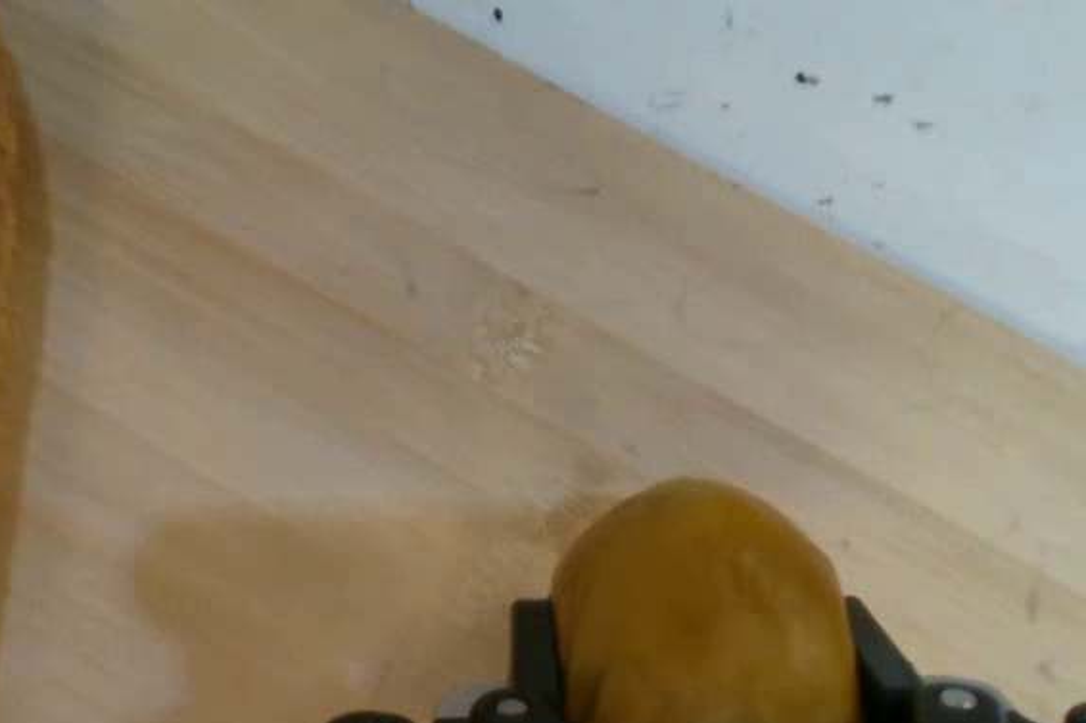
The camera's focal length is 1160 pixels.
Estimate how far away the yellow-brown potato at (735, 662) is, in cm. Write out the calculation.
Physical span ≈ 3.8 cm
Opposite edges: (567, 682), (853, 649)
Apparent span = √((853 - 567)² + (682 - 649)²) = 288 px
Depth = focal length × physical span / apparent span = 1160 × 3.8 / 288 = 15.3 cm
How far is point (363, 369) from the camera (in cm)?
25.1
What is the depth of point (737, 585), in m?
0.155
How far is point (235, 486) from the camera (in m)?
0.247
